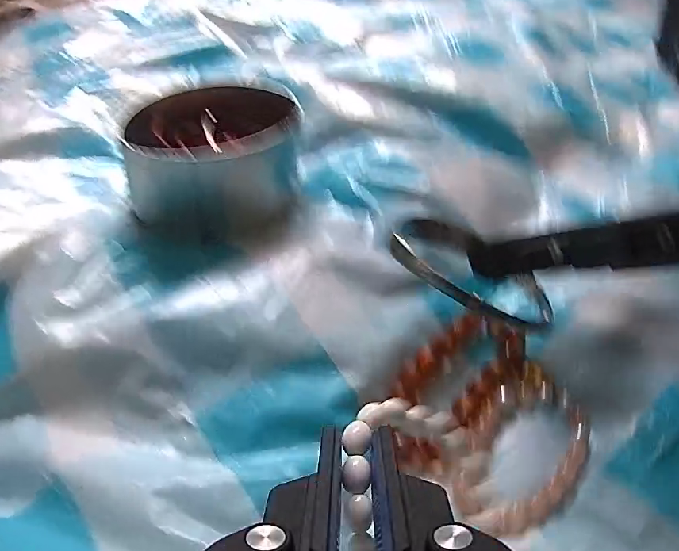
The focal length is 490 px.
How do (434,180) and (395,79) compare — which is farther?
(395,79)

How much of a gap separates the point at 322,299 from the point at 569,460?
0.388ft

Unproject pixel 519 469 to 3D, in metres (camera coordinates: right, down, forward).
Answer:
(0.066, 0.070, 0.161)

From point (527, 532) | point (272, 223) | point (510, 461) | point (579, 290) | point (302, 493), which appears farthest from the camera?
point (272, 223)

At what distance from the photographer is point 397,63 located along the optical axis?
38.3 centimetres

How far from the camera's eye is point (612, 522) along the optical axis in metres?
0.140

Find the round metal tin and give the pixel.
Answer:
(209, 164)

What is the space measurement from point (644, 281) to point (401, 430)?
15.5cm

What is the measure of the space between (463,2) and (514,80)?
295 millimetres

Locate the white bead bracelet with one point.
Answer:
[356,473]

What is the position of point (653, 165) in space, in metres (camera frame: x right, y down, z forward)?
(0.241, -0.091, 0.317)

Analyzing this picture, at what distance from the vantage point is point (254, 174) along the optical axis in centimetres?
22.7

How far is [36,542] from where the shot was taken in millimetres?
123

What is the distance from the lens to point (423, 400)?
18.4cm

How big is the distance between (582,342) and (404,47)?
0.321 m

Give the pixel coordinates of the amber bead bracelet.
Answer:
[436,368]

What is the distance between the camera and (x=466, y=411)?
0.590 ft

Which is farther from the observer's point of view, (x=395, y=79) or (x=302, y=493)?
(x=395, y=79)

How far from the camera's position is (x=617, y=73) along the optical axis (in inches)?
18.11

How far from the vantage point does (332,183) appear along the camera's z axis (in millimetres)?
269
